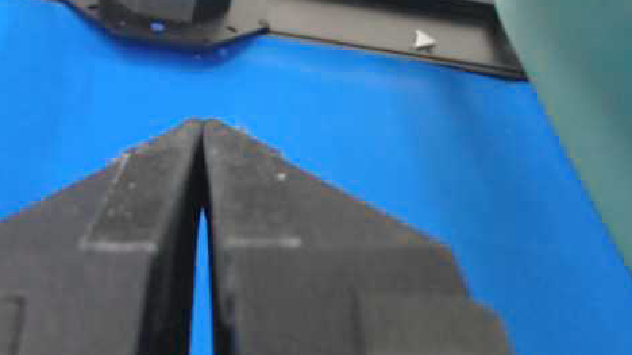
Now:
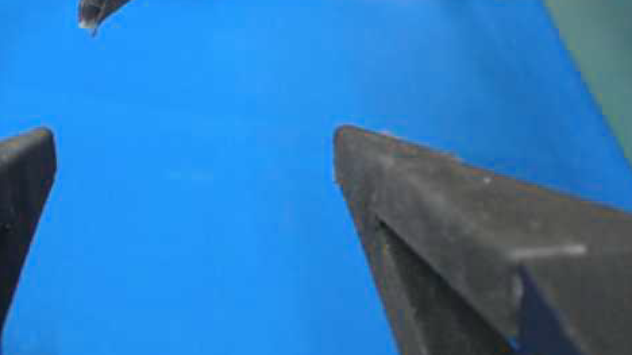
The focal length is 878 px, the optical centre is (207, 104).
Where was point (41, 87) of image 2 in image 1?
[48, 156]
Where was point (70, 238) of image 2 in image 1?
hidden
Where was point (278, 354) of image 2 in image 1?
out of view
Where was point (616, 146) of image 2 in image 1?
[606, 237]
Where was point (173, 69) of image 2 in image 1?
hidden
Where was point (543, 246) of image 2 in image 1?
on the gripper
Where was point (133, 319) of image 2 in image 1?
out of view
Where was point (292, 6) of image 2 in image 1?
[293, 88]
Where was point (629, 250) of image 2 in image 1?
on the gripper
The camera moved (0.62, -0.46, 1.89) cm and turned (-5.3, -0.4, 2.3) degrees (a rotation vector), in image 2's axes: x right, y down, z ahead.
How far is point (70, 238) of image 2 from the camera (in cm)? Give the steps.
Match in image 1: hidden, so can't triangulate
Depth ≈ 50.6 cm
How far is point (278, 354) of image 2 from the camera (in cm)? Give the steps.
Match in image 1: out of view, so can't triangulate
Depth ≈ 46.6 cm
